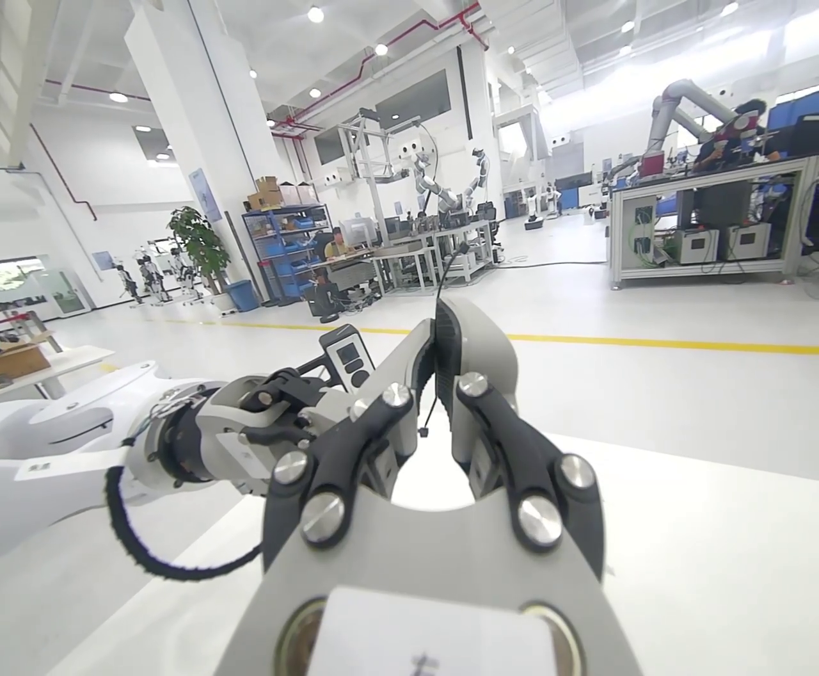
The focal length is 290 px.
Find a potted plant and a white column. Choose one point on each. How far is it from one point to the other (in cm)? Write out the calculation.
Potted plant: pixel (192, 231), depth ≈ 406.6 cm
White column: pixel (194, 71), depth ≈ 350.8 cm
Offset across the image ≈ 187.4 cm
Depth offset = 406.6 - 350.8 = 55.8 cm
Distance = sqrt(offset across the image^2 + depth offset^2) = sqrt(187.4^2 + 55.8^2) = 195.5 cm
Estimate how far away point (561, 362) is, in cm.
186.1
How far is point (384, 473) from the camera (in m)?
0.081
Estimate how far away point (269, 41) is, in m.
4.504
